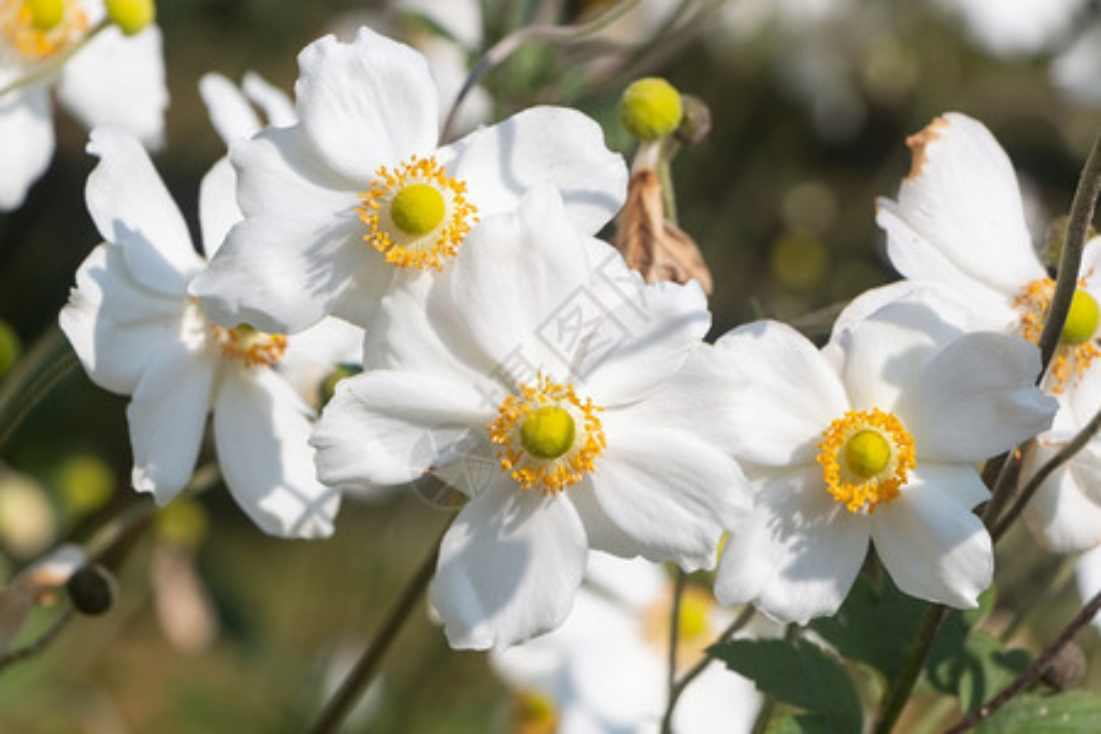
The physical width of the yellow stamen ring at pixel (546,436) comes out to 1.8cm.
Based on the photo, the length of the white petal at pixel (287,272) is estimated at 3.0cm.
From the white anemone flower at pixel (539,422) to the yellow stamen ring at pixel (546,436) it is 0.3cm.
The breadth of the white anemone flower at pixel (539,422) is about 6.3cm.
